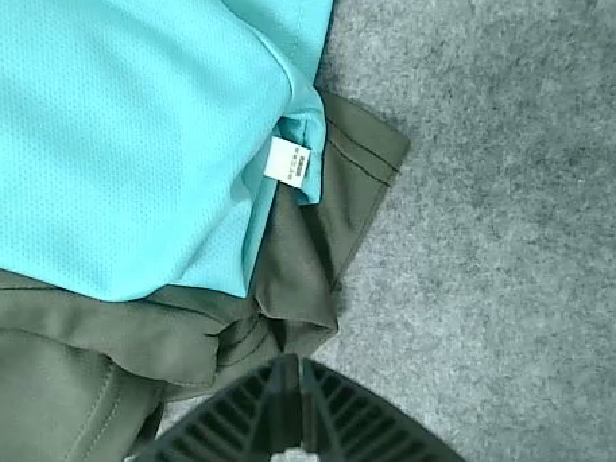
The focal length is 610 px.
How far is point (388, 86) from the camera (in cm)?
21.1
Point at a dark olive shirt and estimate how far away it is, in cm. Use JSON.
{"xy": [28, 364], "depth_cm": 18.5}
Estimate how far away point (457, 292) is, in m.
0.221
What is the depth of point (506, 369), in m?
0.225
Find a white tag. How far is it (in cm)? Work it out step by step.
Pixel: (294, 165)
Opposite edges: (268, 157), (307, 168)
Apparent size = √((307 - 268)² + (168 - 157)²) = 41 px
True size ≈ 1.3 cm
Depth = focal length × true size / apparent size = 610 × 1.3 / 41 = 19.3 cm
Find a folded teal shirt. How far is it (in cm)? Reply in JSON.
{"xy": [82, 121], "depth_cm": 16.9}
